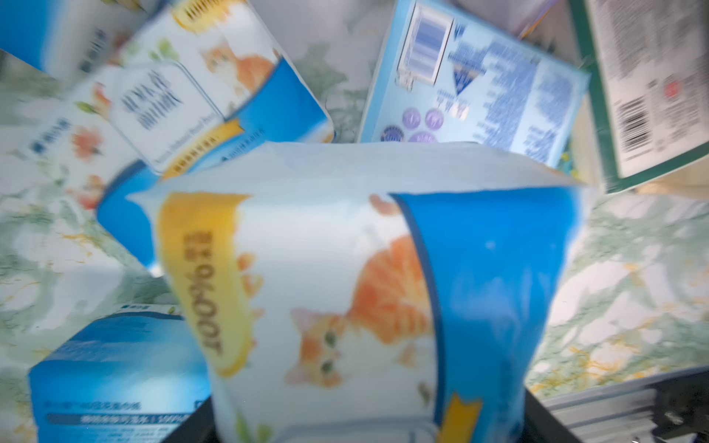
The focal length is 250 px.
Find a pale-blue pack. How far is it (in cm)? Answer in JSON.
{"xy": [466, 85], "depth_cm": 14.6}
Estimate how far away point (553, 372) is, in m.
0.270
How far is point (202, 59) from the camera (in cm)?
11.4
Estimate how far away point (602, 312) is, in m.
0.264
